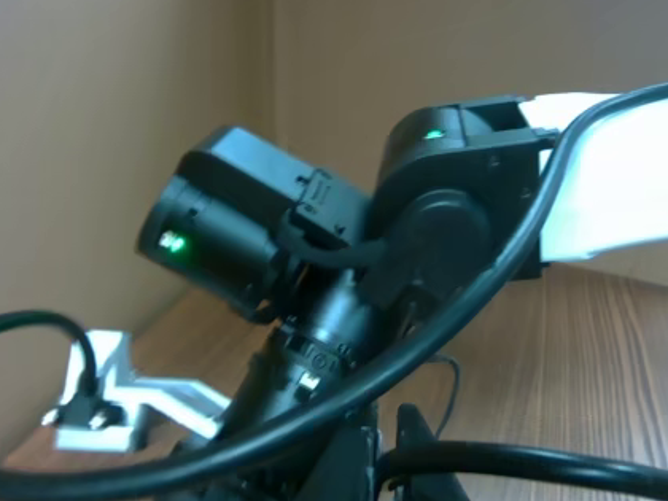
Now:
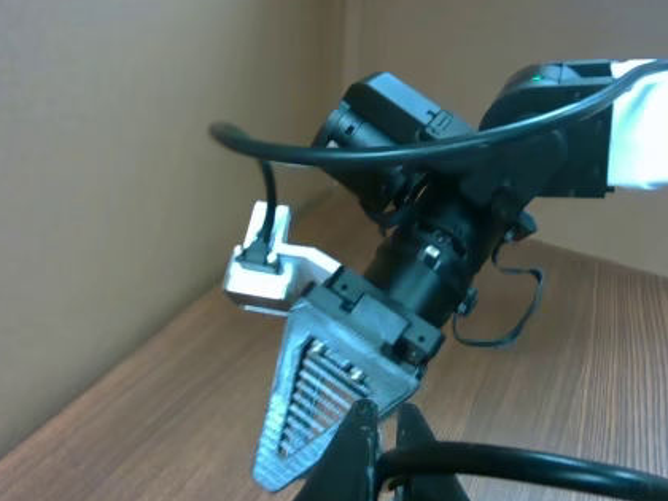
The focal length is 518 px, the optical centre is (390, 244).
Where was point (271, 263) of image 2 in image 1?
moved
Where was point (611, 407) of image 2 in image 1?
[565, 412]
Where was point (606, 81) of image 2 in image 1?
moved
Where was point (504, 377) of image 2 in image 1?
[458, 392]
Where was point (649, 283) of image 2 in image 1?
[596, 282]
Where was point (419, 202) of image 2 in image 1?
moved
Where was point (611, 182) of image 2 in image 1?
moved
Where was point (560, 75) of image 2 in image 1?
moved
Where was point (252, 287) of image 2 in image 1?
moved
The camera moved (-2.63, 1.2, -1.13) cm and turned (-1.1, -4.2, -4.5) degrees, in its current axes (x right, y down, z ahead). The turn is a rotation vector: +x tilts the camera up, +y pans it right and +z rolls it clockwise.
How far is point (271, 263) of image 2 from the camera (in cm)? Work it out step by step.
Same point in image 1: it moved, so can't triangulate
Depth by eye: about 28.6 cm
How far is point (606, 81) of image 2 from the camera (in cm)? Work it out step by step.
Same point in image 1: it moved, so can't triangulate
Depth by eye: about 24.1 cm
